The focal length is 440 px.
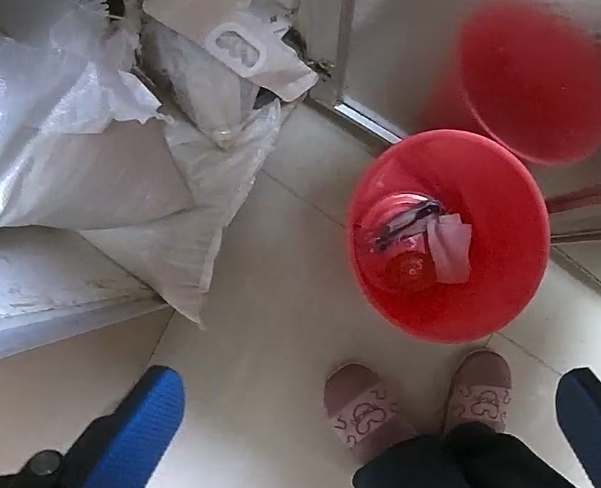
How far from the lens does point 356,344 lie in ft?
2.10

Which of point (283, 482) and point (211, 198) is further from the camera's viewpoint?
point (283, 482)

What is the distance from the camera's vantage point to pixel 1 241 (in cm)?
30.1

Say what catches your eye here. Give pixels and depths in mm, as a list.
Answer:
- pale tiled floor [244,484]: 644 mm
- crumpled pinkish-white tissue [449,244]: 582 mm
- red cap [403,253]: 608 mm
- torn white plastic bag [222,44]: 388 mm

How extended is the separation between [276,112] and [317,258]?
0.23 m

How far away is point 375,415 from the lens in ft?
1.91

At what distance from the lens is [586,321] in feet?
2.02

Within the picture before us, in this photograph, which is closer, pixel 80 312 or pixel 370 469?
pixel 80 312

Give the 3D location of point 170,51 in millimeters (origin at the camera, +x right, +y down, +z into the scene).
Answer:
(-133, -187, 391)

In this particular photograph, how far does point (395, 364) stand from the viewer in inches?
25.05

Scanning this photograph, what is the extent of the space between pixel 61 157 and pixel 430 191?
476 millimetres

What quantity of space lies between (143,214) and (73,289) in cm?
13.2

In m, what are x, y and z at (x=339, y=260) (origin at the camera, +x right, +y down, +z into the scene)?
(0.057, 0.024, 0.642)

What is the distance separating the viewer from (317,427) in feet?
2.10

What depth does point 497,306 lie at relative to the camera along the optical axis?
1.453 feet

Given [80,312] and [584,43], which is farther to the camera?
[80,312]

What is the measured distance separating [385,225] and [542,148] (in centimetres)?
27.9

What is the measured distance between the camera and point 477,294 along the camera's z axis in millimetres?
500
